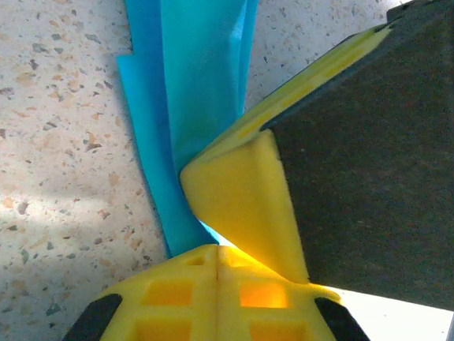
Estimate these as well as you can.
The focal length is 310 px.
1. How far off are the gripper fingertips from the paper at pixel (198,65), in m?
0.062
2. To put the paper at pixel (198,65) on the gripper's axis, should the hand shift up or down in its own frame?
up
